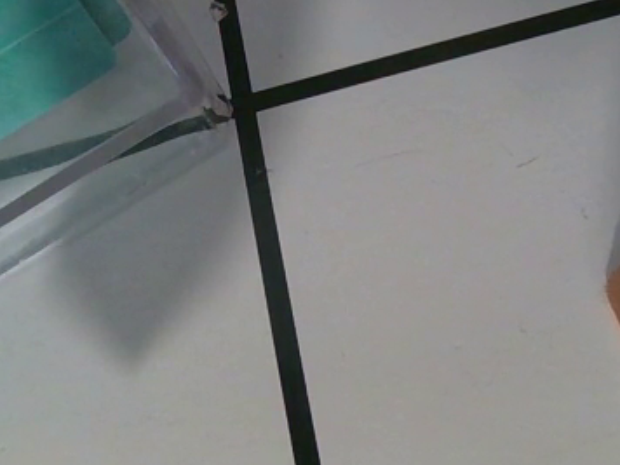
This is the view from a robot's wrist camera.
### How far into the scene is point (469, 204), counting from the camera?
The z-distance from the camera to point (469, 204) is 11.2 centimeters.

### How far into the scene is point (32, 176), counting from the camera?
The z-distance from the camera to point (32, 176) is 13.0 centimeters.

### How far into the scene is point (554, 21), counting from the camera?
The z-distance from the camera to point (554, 21) is 12.0 centimeters.

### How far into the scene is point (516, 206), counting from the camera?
The z-distance from the camera to point (516, 206) is 11.0 centimeters.

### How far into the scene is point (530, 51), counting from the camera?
The z-distance from the camera to point (530, 51) is 11.9 centimeters.

